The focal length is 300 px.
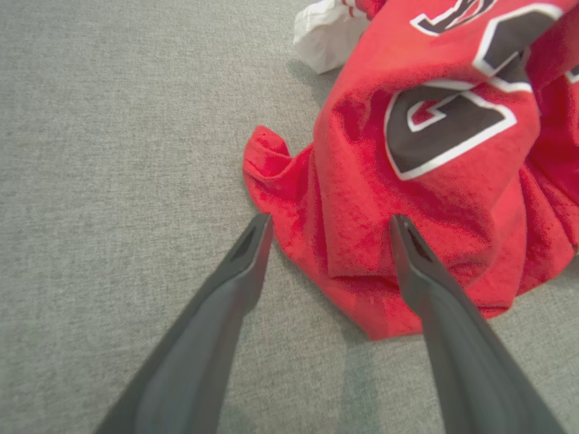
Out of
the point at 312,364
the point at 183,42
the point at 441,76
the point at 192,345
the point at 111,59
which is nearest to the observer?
the point at 192,345

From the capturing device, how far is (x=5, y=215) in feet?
0.400

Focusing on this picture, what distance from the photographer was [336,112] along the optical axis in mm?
92

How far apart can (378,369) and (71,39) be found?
24.5cm

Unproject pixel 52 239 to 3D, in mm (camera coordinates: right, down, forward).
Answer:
(-91, 9, 120)

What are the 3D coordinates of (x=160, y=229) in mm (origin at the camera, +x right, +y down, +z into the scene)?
(-53, 5, 129)

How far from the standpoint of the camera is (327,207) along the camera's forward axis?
10.0cm

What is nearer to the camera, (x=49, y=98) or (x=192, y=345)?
(x=192, y=345)

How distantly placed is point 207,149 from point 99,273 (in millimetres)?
72

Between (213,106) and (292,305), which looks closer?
(292,305)

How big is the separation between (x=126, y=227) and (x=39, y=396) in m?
0.062

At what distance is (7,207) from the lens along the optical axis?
123 millimetres

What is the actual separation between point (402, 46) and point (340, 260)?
7.5 cm

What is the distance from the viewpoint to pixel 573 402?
5.04 inches

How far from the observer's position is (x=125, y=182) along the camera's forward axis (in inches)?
5.38

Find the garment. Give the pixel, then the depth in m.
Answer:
[479,169], 0.083 m

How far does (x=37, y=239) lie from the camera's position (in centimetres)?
12.0

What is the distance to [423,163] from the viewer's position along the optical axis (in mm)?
87
